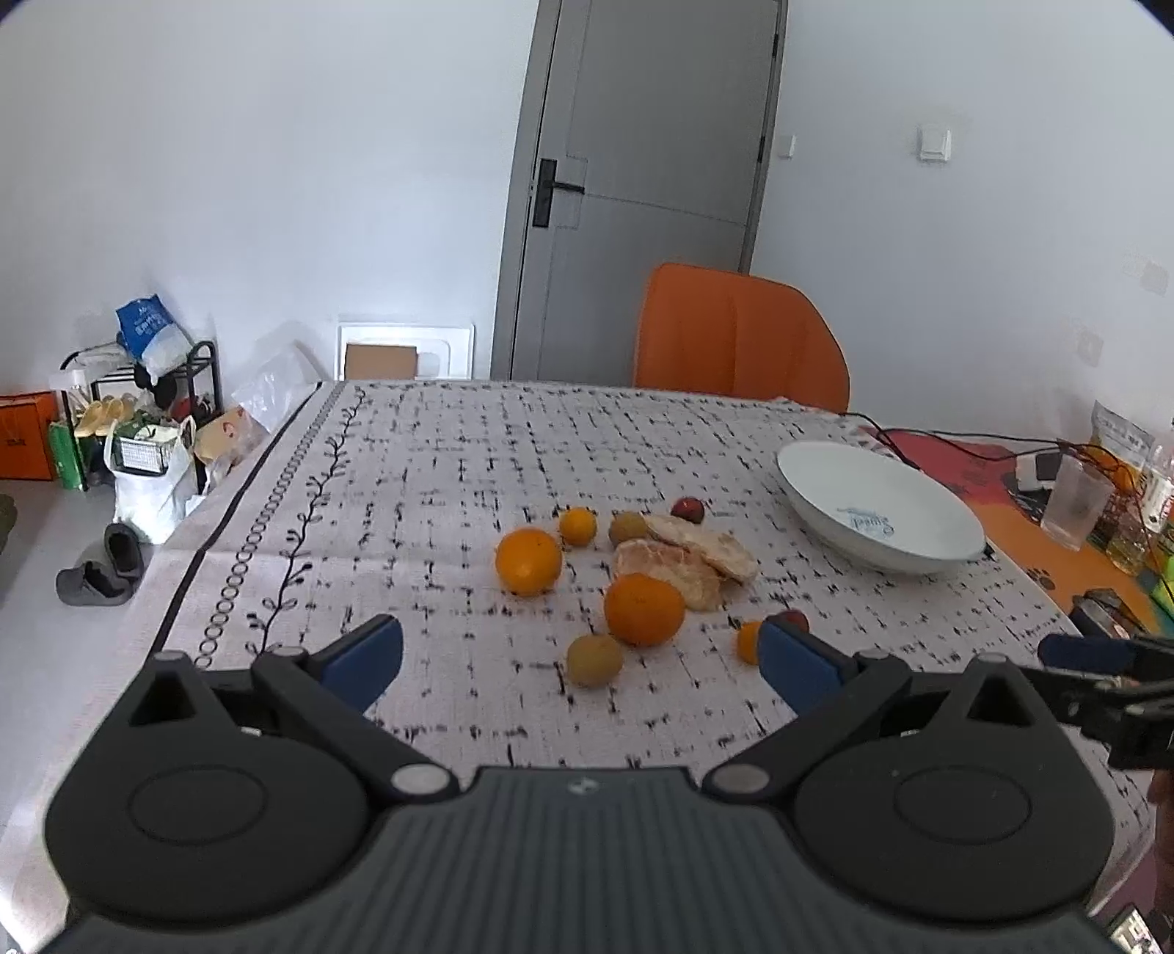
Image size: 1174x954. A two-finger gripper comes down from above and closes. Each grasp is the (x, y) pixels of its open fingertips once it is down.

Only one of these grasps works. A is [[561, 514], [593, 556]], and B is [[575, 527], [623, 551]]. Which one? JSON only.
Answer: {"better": "A", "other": "finger_hits_object"}

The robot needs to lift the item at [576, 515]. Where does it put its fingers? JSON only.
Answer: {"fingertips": [[549, 525], [596, 549]]}

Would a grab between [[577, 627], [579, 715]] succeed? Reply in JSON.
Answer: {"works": true}

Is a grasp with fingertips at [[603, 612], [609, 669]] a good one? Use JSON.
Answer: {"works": false, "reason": "finger_hits_object"}

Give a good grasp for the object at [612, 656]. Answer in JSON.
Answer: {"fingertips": [[576, 625], [613, 720]]}

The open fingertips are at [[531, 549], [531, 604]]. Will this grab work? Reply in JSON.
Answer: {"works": true}

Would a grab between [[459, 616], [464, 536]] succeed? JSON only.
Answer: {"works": false, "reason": "misses"}

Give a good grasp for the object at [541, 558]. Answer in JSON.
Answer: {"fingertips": [[462, 570], [591, 572]]}

